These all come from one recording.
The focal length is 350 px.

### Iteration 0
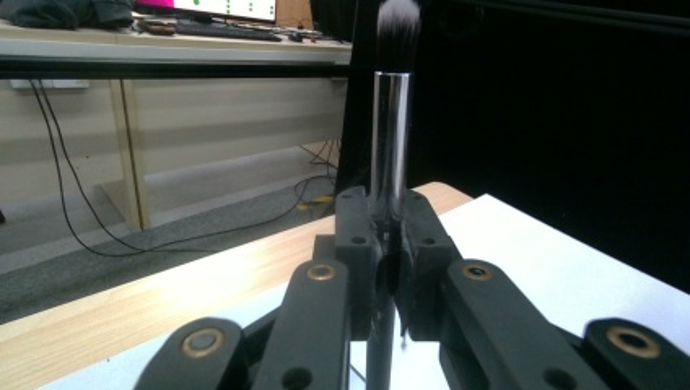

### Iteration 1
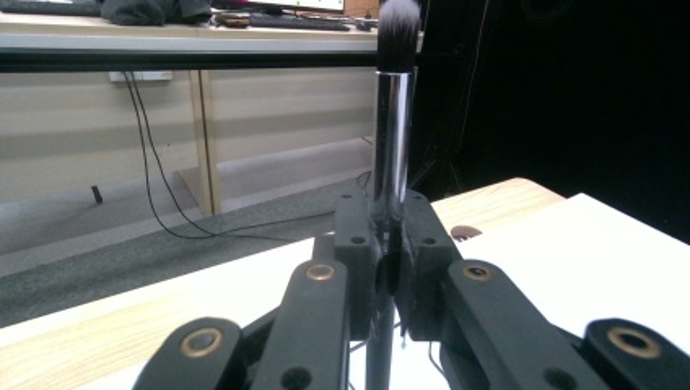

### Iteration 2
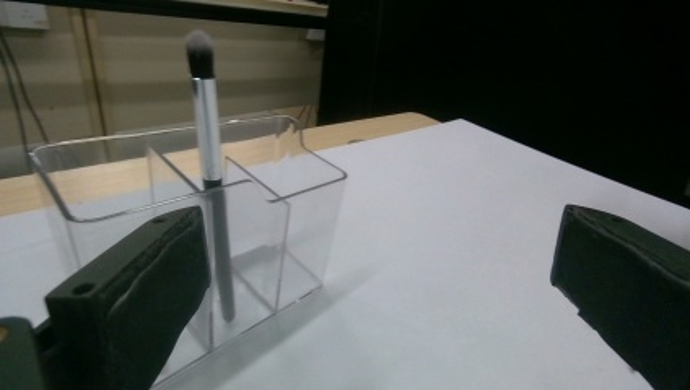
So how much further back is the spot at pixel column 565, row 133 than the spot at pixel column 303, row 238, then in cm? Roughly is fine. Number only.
88
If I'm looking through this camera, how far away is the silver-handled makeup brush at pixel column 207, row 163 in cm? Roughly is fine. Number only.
13
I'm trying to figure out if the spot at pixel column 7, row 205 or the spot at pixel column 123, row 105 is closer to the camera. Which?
spot at pixel column 7, row 205
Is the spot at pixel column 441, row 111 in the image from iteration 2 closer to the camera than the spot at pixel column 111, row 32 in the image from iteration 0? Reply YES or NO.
NO.
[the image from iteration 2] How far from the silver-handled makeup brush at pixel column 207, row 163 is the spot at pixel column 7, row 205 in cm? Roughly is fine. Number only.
27
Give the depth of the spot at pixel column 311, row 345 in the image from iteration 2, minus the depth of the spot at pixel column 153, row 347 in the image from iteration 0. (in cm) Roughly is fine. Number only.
-8
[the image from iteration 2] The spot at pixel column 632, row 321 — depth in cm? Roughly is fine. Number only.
6
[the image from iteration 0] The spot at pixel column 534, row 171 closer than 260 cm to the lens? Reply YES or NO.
YES.
